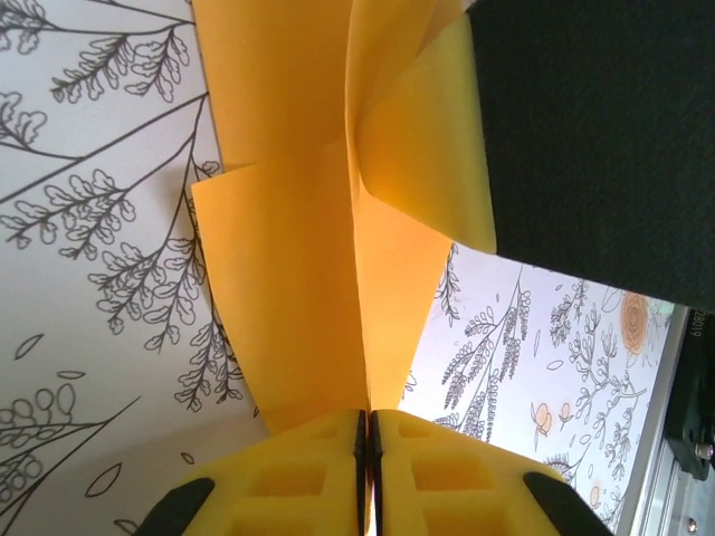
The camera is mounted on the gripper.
I'm wondering how far the surface at (288, 216) is from the sheet at pixel (291, 279).
1.4 cm
What's the range from the camera to the surface at (238, 385)?
9.3 cm
Estimate depth: the sheet at pixel (291, 279).
9.5 cm
